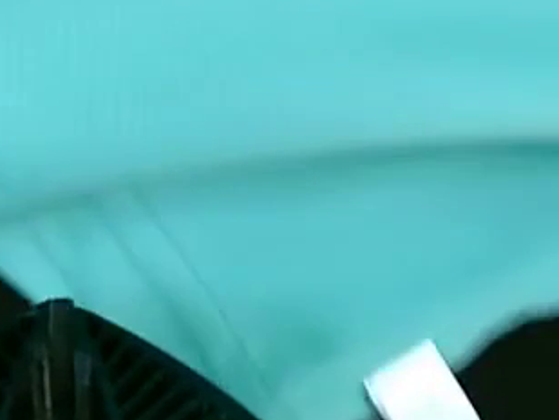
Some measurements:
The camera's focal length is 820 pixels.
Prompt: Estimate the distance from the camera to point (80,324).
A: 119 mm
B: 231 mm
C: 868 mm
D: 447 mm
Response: A

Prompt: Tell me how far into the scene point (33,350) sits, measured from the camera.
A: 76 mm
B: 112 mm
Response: B

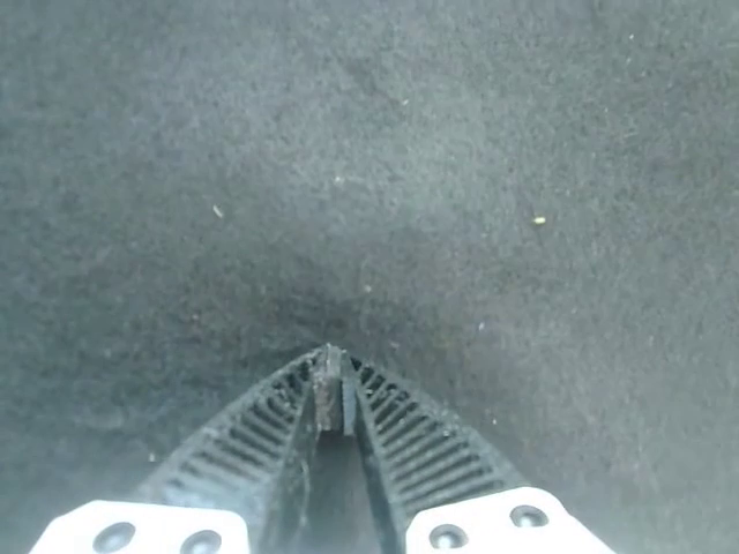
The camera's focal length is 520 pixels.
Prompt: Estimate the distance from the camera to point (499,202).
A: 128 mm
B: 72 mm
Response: A

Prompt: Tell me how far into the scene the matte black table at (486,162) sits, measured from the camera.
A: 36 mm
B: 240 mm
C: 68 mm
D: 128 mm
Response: D

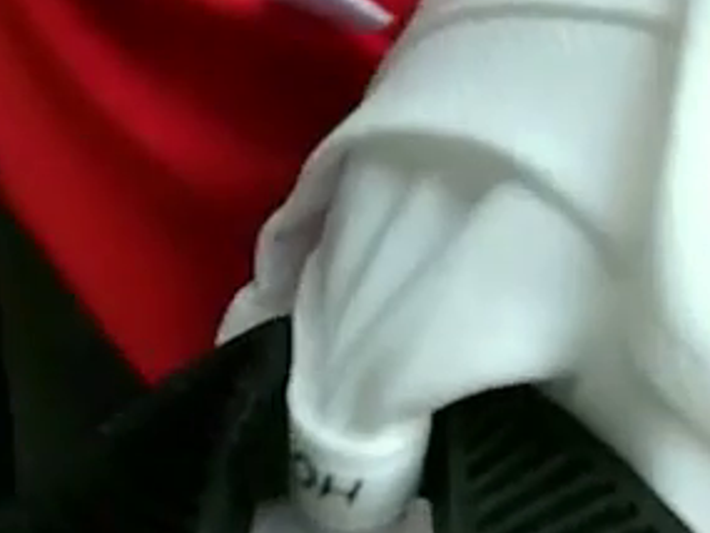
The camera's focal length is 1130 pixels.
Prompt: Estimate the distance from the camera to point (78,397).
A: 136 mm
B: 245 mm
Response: B

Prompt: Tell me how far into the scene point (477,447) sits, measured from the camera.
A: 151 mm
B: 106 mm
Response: B

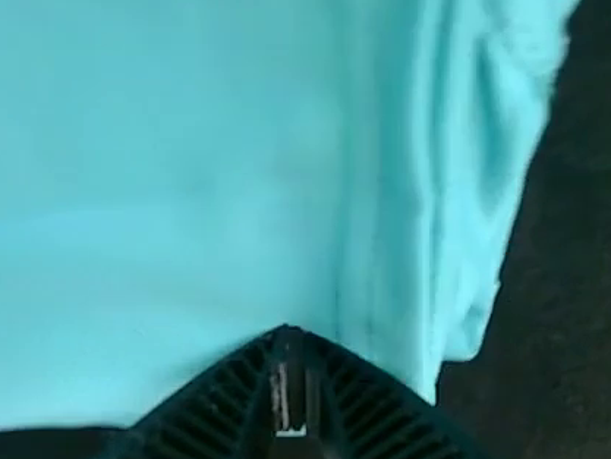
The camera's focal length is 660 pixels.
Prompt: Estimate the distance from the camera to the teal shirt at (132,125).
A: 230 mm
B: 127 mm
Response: B

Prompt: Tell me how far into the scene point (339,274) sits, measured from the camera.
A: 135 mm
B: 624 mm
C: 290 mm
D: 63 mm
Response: A

